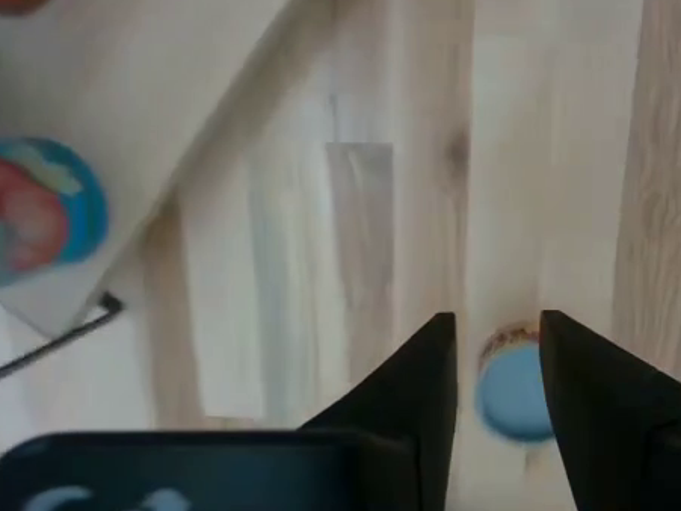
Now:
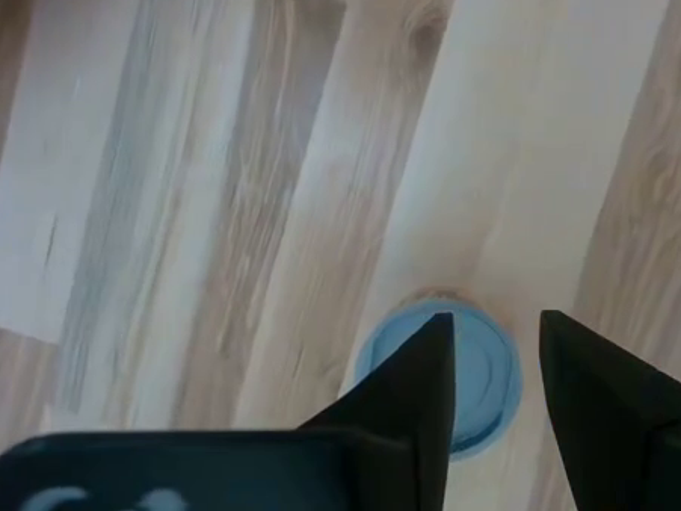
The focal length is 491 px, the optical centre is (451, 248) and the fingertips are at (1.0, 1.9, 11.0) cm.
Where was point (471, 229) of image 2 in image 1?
[525, 280]
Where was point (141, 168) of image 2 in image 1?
[284, 294]
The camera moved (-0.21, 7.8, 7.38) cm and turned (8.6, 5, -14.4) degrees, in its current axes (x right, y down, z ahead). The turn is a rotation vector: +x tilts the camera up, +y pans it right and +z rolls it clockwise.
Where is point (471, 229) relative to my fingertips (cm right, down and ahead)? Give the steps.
Match in image 1: (525, 280)
Lens distortion: small
Without the rotation = (525, 280) rotated by (-8.6, -5, 14.4) degrees = (464, 366)
Disparity in y = 366 - 229 = 137 px
Pixels from centre = 366 - 248 = 118 px
Depth = (focal length · move down - pixels from centre · move ahead) / disparity = (491 · 7.8 - 118 · 7.38) / 137 = (3829.8 - 870.84) / 137 = 2958.96 / 137 = 21.6 cm
Right of the camera = (x - centre x) · depth / focal length = (471 - 451) · 21.6 / 491 = 0.9 cm
Down from the camera = (y - centre y) · depth / focal length = (229 - 248) · 21.6 / 491 = -0.8 cm
Offset = (right, down, depth) - fingertips = (0.9, -0.8, 21.6) - (1.0, 1.9, 11.0) = (-0.1, -2.7, 10.6) cm
If I closed now, would that point be between the fingertips? no
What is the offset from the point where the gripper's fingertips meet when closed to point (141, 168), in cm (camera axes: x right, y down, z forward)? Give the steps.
Match in image 1: (284, 294)
Lens distortion: small
Without the rotation = (284, 294) rotated by (-8.6, -5, 14.4) degrees = (215, 321)
Disparity in y = 321 - 168 = 153 px
Pixels from centre = 321 - 248 = 73 px
Depth = (focal length · move down - pixels from centre · move ahead) / disparity = (491 · 7.8 - 73 · 7.38) / 153 = (3829.8 - 538.74) / 153 = 3291.06 / 153 = 21.5 cm
Right of the camera ≈ -13.8 cm
Down from the camera ≈ -3.5 cm
Offset = (right, down, depth) - fingertips = (-13.8, -3.5, 21.5) - (1.0, 1.9, 11.0) = (-14.8, -5.4, 10.5) cm
If I closed now, would that point be between the fingertips? no
